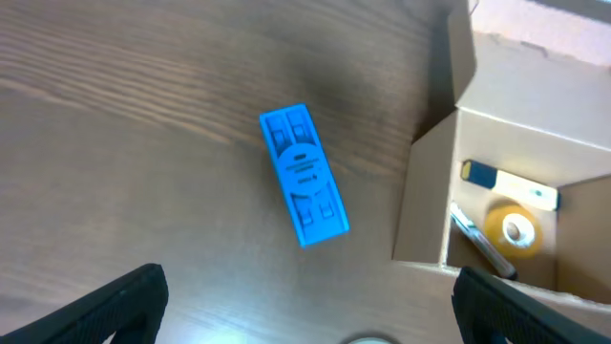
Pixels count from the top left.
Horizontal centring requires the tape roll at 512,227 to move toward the left.
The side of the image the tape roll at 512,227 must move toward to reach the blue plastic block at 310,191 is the left.
